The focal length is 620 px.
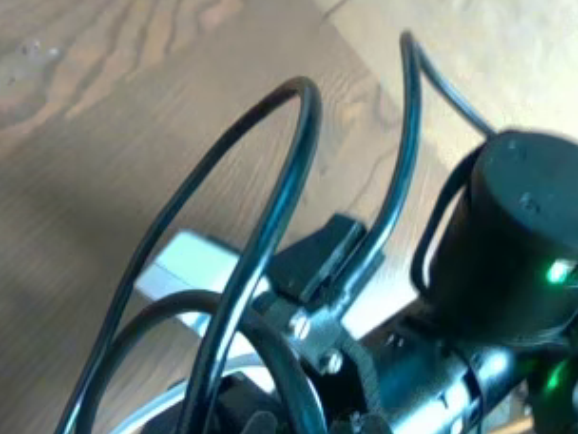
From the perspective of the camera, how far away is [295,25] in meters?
0.779

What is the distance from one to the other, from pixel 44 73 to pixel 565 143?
353 mm

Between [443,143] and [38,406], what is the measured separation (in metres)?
0.723

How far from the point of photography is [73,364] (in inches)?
13.37

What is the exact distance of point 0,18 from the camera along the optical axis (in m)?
0.430

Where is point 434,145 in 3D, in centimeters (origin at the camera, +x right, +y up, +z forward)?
(21.8, 10.6, 91.4)

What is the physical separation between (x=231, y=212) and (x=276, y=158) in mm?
110

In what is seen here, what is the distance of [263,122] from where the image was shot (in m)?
0.607

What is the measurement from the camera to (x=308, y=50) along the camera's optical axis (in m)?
0.768

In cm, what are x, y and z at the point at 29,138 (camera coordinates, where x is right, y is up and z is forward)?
(-16.2, 4.9, 39.6)

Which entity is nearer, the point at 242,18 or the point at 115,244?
the point at 115,244

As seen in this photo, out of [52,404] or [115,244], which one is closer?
[52,404]

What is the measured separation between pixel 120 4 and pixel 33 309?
305 millimetres

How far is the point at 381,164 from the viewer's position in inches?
29.77

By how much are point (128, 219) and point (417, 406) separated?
0.269 m

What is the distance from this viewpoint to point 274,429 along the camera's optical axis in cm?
8.5

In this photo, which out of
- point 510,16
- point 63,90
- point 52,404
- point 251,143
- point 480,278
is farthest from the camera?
point 510,16

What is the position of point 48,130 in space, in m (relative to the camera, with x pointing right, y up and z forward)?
(-0.155, 0.056, 0.410)

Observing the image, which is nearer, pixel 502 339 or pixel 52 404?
pixel 502 339

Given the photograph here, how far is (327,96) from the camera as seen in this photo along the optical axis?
0.746 meters

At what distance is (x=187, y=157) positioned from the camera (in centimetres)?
49.7

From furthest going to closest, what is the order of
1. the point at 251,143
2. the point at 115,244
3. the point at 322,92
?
the point at 322,92
the point at 251,143
the point at 115,244

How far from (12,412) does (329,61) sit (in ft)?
1.993
